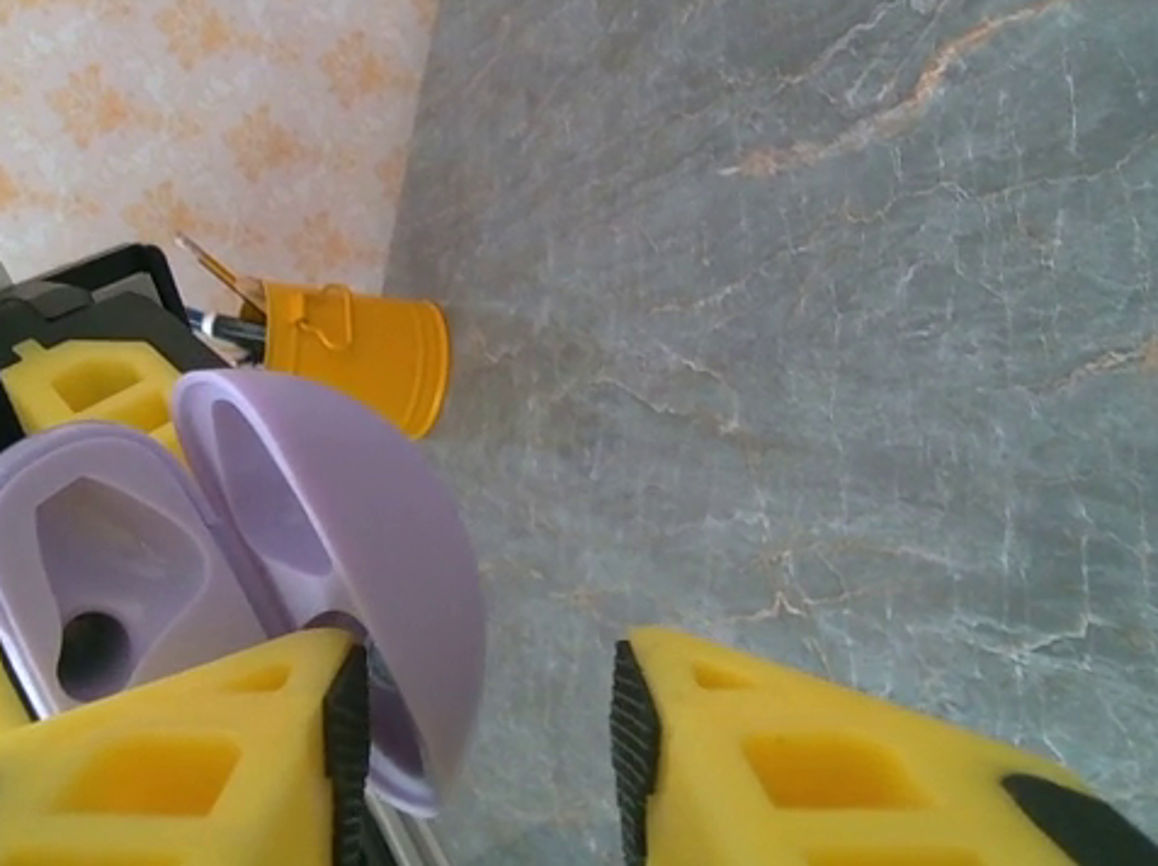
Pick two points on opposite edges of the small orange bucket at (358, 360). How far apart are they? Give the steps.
Real span ≈ 11.4 cm
Edges: (267, 340), (448, 375)
Span in the image = √((448 − 267)² + (375 − 340)²) = 184 px
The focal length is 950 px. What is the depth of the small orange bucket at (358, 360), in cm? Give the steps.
Distance = focal length × real span / span in the image = 950 × 11.4 / 184 = 58.9 cm
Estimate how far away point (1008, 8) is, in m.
0.28
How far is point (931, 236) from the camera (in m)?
0.29
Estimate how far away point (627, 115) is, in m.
0.45
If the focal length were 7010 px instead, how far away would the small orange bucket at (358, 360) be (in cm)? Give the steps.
Distance = focal length × real span / span in the image = 7010 × 11.4 / 184 = 434.3 cm
